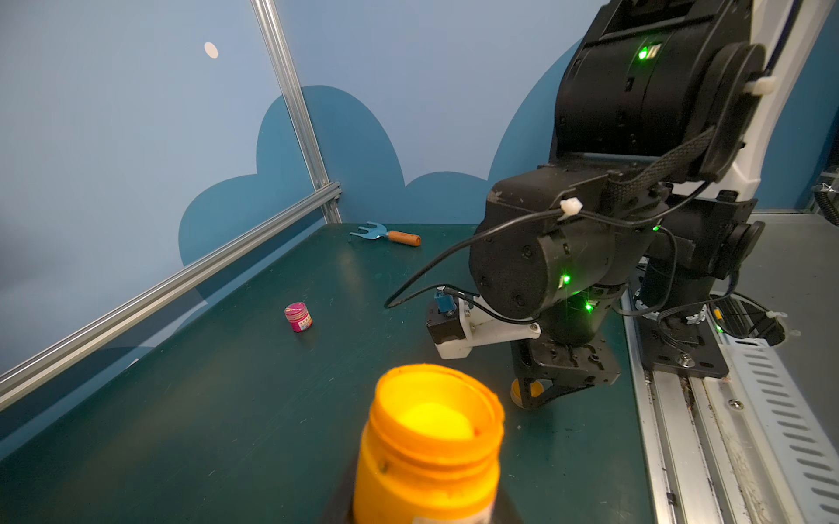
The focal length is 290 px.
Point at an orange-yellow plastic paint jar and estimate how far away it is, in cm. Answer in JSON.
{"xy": [429, 470], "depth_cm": 5.6}
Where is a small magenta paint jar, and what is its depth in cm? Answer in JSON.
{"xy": [298, 315], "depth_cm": 45.3}
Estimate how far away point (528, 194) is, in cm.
15.0
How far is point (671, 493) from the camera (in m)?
0.232
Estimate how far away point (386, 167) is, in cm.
71.8
